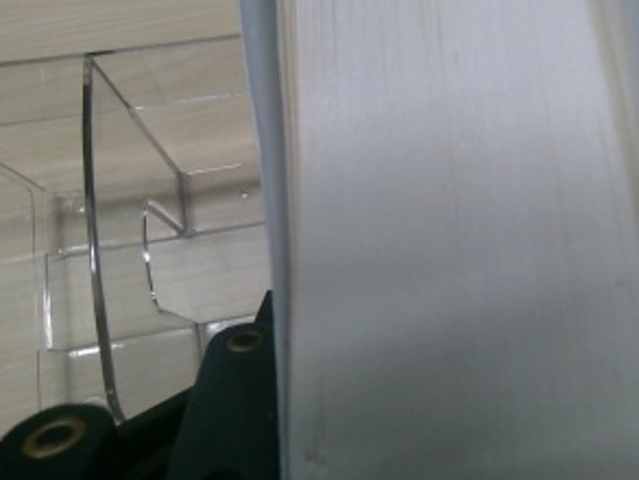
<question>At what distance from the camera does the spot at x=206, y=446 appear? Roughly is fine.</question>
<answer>I'd estimate 64mm.</answer>
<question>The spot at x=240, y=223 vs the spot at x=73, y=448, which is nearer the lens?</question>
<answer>Closer: the spot at x=73, y=448</answer>
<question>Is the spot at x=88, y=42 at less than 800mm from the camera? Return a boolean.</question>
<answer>true</answer>
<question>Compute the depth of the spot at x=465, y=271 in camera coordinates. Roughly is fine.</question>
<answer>I'd say 61mm.</answer>
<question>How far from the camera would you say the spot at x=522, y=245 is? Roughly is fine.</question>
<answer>Its depth is about 61mm.</answer>
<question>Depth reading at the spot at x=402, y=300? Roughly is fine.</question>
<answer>That's 61mm.</answer>
